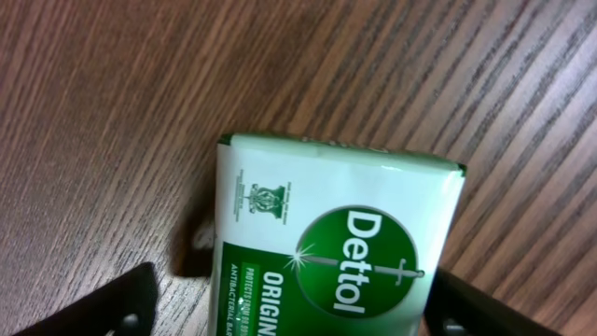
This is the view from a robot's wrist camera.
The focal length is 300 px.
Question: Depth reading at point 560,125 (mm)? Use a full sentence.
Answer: The camera sees point 560,125 at a depth of 86 mm.

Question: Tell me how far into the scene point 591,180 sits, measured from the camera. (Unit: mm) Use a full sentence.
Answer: From the look of it, point 591,180 is 88 mm from the camera.

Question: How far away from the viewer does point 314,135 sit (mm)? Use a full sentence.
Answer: Seen from the camera, point 314,135 lies at a depth of 91 mm.

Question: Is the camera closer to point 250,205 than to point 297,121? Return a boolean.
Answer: true

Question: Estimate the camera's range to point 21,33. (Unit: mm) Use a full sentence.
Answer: The camera sees point 21,33 at a depth of 92 mm.

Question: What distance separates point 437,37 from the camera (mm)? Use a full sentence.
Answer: In this image, the depth of point 437,37 is roughly 84 mm.

